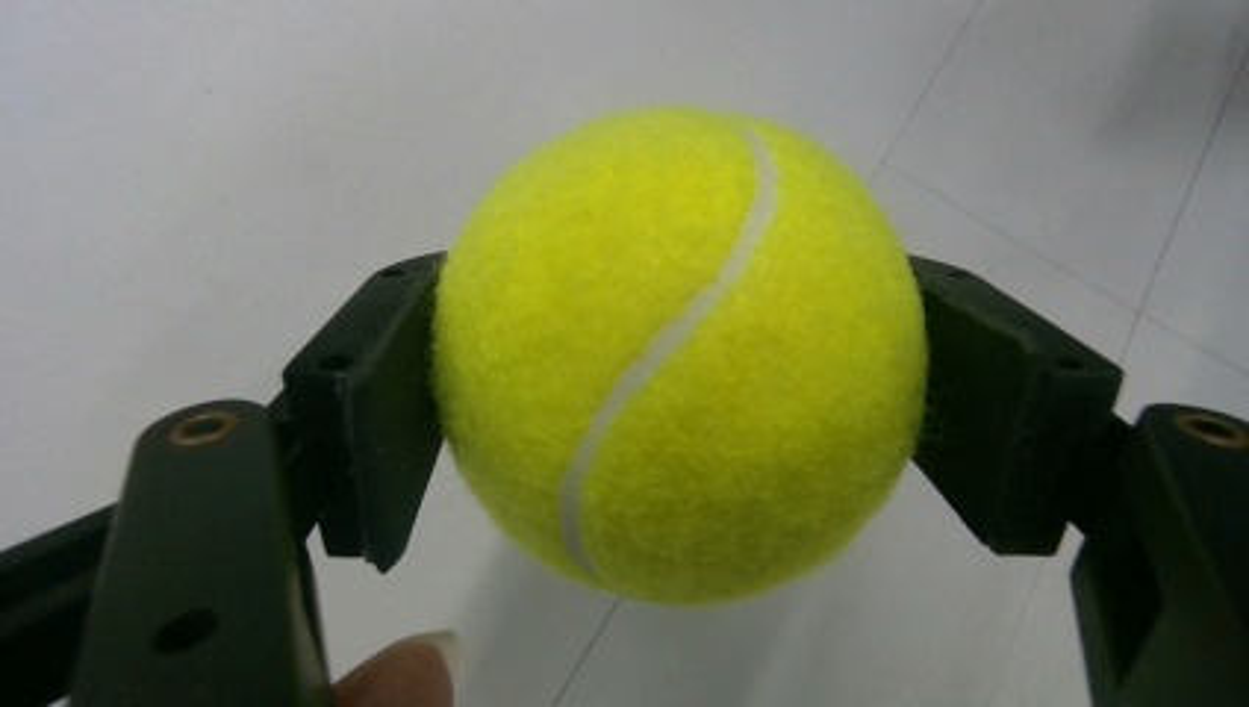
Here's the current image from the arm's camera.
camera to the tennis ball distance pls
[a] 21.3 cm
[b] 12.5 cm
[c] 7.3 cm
c
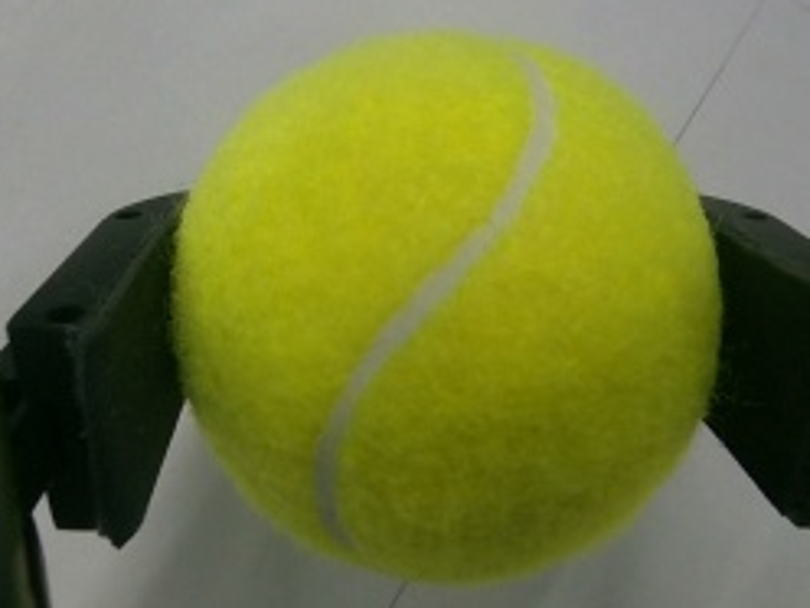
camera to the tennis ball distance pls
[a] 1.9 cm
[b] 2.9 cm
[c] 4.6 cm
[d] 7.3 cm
d
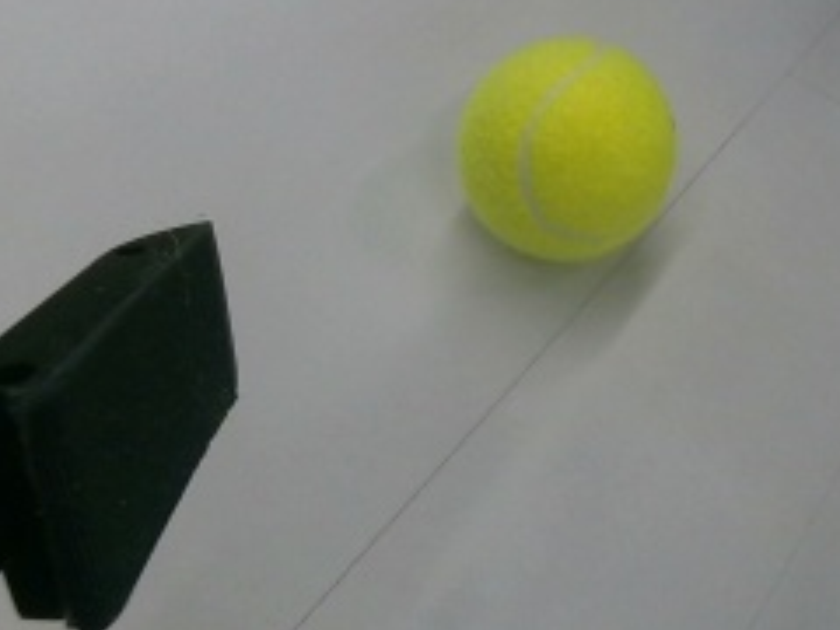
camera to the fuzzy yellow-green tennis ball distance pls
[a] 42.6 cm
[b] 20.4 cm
b
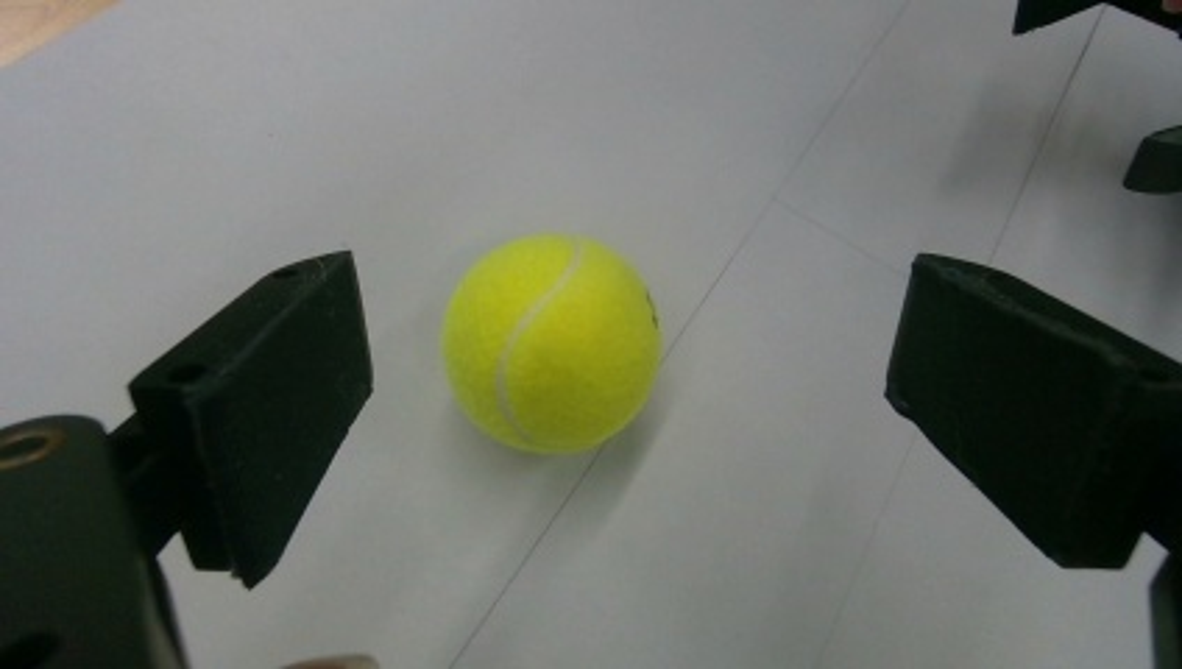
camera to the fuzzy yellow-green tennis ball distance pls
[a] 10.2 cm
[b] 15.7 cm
b
